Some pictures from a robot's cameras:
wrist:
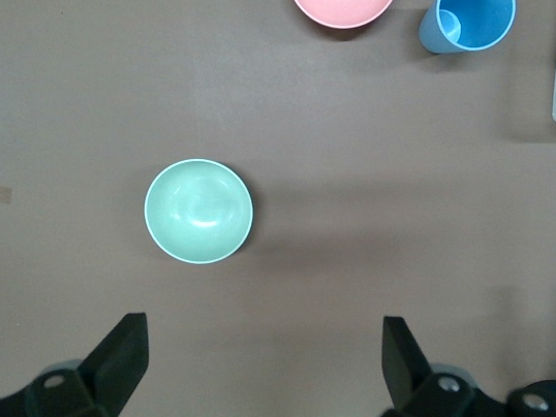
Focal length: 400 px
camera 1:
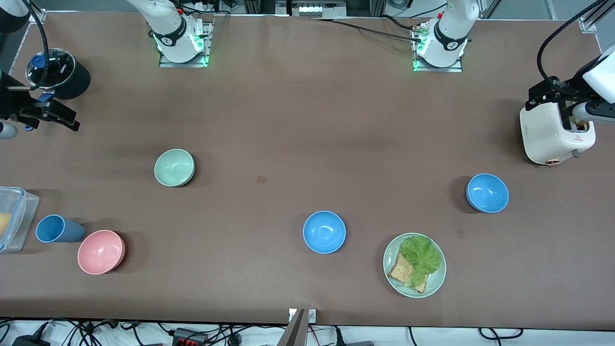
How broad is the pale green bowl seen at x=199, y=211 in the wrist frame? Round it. Approximately 0.14 meters
